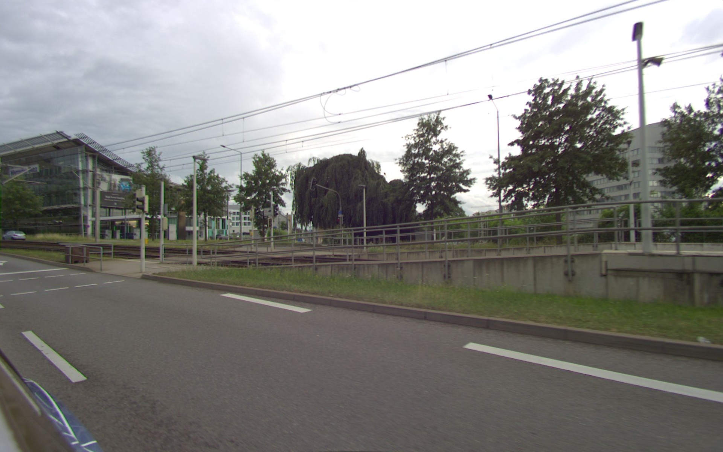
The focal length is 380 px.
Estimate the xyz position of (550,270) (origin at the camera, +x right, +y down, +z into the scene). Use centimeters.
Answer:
(372, 85, 719)

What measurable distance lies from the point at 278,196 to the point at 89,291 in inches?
1363

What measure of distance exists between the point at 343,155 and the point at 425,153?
1313cm

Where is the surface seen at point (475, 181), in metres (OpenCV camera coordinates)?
(9.98, -3.52, 31.46)

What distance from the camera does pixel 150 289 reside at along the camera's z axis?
32.2 ft

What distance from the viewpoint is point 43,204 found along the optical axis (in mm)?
70821

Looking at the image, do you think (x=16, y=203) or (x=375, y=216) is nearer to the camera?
(x=375, y=216)

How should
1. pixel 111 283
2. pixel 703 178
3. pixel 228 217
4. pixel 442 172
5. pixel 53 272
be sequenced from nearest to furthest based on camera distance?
pixel 111 283
pixel 53 272
pixel 703 178
pixel 442 172
pixel 228 217

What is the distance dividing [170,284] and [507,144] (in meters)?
26.0

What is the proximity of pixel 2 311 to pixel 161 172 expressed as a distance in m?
53.5

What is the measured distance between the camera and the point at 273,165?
4505 cm

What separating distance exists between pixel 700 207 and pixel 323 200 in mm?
30750

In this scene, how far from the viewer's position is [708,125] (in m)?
22.4

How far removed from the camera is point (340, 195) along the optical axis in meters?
39.5

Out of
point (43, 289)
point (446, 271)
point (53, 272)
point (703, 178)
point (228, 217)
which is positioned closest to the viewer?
point (446, 271)

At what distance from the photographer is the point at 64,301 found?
8394 millimetres

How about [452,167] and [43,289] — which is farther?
[452,167]

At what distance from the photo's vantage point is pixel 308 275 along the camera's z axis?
10026 millimetres

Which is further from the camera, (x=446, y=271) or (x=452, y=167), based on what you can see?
(x=452, y=167)

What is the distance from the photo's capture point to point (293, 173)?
44520mm

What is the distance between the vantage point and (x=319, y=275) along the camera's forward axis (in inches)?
402

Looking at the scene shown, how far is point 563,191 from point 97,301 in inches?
1096

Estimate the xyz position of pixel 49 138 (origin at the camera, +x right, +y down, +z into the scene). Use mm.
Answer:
(-64635, -17647, 79176)
